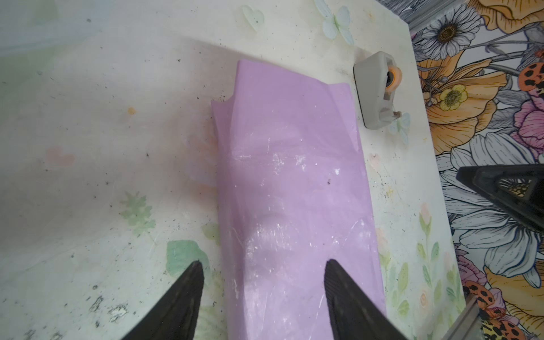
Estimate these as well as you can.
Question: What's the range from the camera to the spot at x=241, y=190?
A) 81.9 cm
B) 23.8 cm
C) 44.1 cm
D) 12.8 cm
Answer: D

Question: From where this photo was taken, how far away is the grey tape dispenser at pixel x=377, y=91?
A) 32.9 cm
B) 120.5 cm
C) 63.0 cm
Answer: A

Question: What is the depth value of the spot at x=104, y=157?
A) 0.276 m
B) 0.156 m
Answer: B

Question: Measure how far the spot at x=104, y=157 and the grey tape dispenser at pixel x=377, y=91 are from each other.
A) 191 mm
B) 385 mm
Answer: B

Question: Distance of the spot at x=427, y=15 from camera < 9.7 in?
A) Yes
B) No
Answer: B

